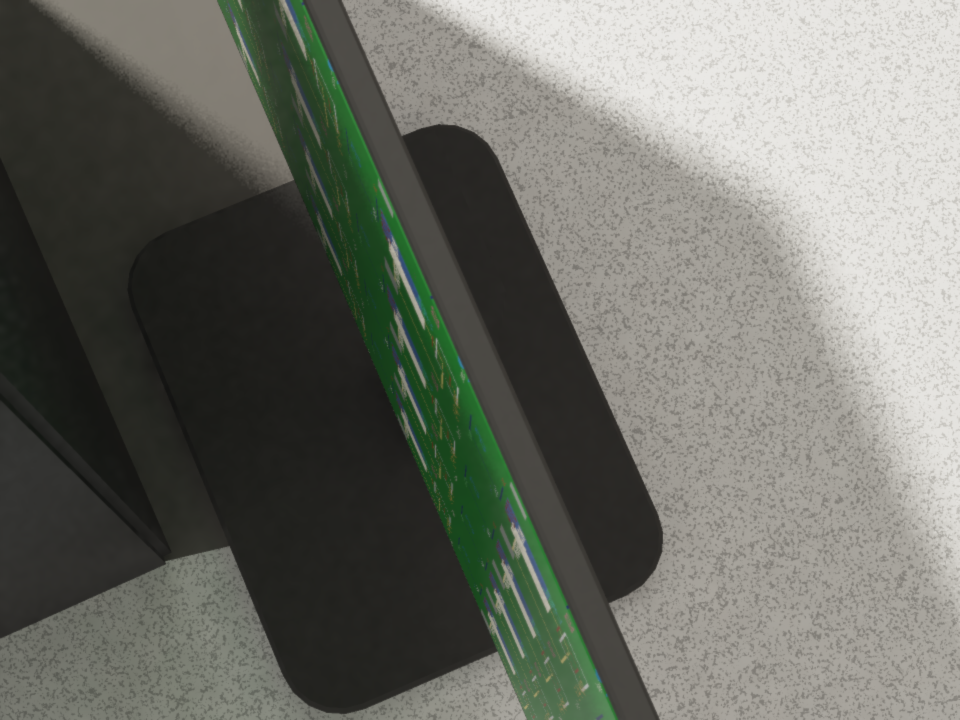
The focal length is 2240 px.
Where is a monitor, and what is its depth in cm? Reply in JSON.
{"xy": [335, 433], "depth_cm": 94.4}
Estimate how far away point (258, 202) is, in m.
0.964
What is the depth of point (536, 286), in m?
0.959
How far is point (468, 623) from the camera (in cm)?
92.9
